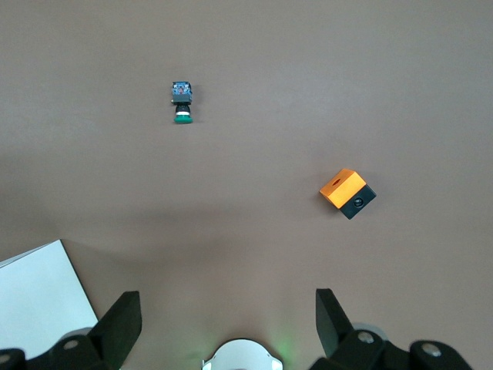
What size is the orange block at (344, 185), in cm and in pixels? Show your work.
True size ~ 7.3 cm
Edge pixels: (329, 200), (357, 173)
Apparent size = sqrt((357 - 329)**2 + (200 - 173)**2) = 39 px
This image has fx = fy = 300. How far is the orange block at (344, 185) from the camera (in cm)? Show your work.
Depth = focal length * true size / apparent size = 300 * 7.3 / 39 = 56.2 cm
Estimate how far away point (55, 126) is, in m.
0.632
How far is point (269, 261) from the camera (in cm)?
67.4
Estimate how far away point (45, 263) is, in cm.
59.6
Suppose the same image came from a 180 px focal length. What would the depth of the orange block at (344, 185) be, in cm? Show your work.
Depth = focal length * true size / apparent size = 180 * 7.3 / 39 = 33.7 cm
